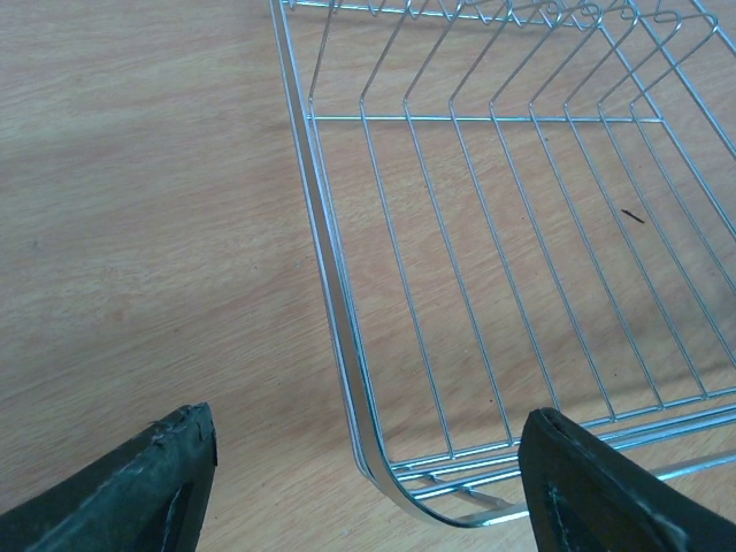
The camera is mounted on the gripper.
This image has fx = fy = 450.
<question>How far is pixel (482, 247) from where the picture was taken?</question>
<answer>~11.0 inches</answer>
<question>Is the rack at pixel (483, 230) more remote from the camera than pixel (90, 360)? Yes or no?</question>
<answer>yes</answer>
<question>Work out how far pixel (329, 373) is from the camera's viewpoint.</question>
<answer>~8.8 inches</answer>
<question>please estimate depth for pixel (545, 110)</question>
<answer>~14.0 inches</answer>
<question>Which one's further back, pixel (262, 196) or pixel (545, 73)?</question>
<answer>pixel (545, 73)</answer>
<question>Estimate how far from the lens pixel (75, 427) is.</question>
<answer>~7.5 inches</answer>
